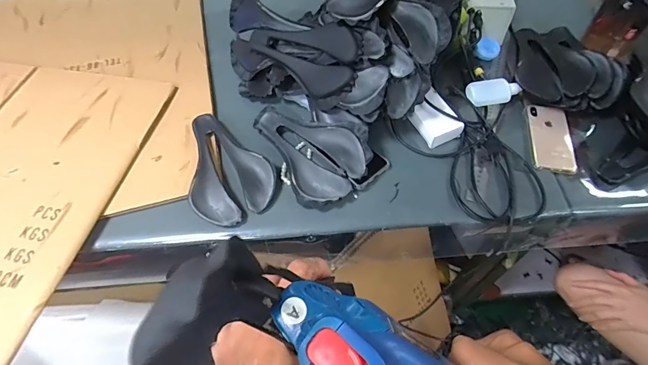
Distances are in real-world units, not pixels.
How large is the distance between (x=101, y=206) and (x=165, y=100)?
23.0 centimetres

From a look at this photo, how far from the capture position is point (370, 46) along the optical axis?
568mm

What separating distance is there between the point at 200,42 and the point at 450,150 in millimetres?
578

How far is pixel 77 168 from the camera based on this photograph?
63.9 cm

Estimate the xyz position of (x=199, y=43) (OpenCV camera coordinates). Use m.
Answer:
(-0.268, -0.300, 0.801)

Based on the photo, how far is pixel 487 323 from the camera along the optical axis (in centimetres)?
126.6

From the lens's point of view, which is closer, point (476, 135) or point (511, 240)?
point (476, 135)

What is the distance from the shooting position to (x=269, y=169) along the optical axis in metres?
0.603

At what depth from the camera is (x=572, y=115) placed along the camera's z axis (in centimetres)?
64.2

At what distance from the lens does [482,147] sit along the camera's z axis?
0.615 m

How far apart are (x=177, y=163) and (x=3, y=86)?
0.427 metres

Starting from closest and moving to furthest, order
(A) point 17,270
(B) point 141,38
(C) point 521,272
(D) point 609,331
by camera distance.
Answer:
(A) point 17,270 < (D) point 609,331 < (B) point 141,38 < (C) point 521,272

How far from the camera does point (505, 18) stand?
27.35 inches

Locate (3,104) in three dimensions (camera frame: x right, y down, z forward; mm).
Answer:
(-602, -149, 728)

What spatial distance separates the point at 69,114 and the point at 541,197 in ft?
2.756

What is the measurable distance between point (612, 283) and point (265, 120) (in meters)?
0.753

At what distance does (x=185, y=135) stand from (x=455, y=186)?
0.482 m

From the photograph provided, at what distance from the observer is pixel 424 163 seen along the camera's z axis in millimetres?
615

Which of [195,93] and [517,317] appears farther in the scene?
[517,317]

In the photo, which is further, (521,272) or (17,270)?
(521,272)

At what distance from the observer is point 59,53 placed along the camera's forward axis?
2.710ft

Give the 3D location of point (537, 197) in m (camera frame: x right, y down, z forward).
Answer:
(0.343, 0.024, 0.559)

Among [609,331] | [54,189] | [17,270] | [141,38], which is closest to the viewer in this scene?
[17,270]
